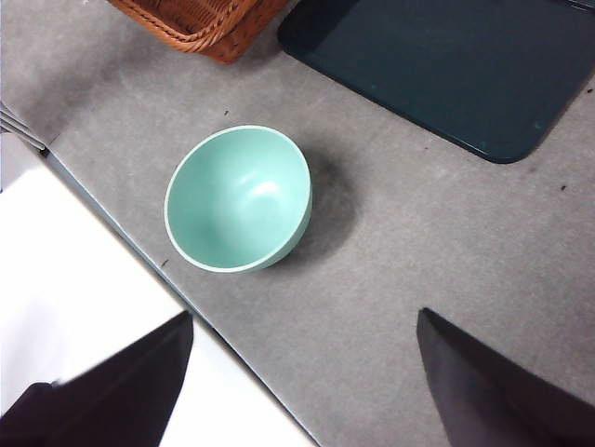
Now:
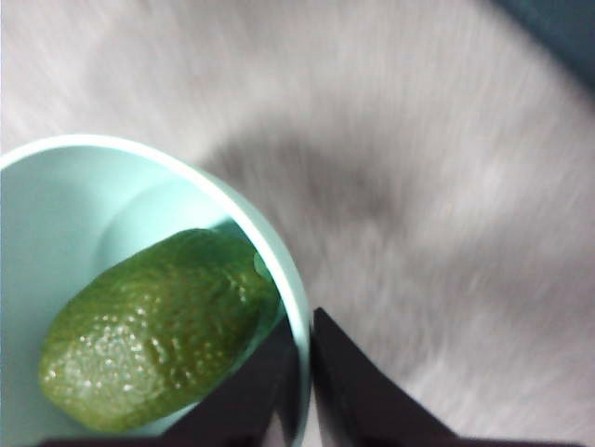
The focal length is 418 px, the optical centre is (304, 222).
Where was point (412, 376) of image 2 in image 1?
[353, 232]
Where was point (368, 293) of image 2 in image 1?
[330, 200]
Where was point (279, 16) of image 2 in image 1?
[284, 100]
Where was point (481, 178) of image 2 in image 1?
[371, 145]
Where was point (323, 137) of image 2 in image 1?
[305, 141]
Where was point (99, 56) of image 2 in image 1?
[202, 125]
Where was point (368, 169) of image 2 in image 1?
[325, 150]
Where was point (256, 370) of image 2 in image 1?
on the gripper
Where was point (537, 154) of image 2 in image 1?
[391, 132]
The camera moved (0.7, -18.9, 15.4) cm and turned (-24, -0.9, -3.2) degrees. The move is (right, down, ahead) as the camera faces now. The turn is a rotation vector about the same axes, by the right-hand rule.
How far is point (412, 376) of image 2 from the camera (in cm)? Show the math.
Match in image 1: (353, 232)
Lens distortion: small
With the camera's turn undone = (353, 232) rotated by (24, 0.9, 3.2) degrees = (369, 51)
Parallax in y = 51 - 376 = -325 px
Pixels from centre = 51 - 222 = -171 px
Depth = (focal length × move down - pixels from centre × move ahead) / parallax = (418 × (-18.9) - (-171) × 15.4) / (-325) = (-7900.2 - (-2633.4)) / (-325) = -5266.8 / (-325) = 16.2 cm
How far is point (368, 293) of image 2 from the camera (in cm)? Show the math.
Match in image 1: (330, 200)
Lens distortion: small
With the camera's turn undone = (330, 200) rotated by (24, 0.9, 3.2) degrees = (347, 11)
Parallax in y = 11 - 293 = -282 px
Pixels from centre = 11 - 222 = -211 px
Depth = (focal length × move down - pixels from centre × move ahead) / parallax = (418 × (-18.9) - (-211) × 15.4) / (-282) = (-7900.2 - (-3249.4)) / (-282) = -4650.8 / (-282) = 16.5 cm
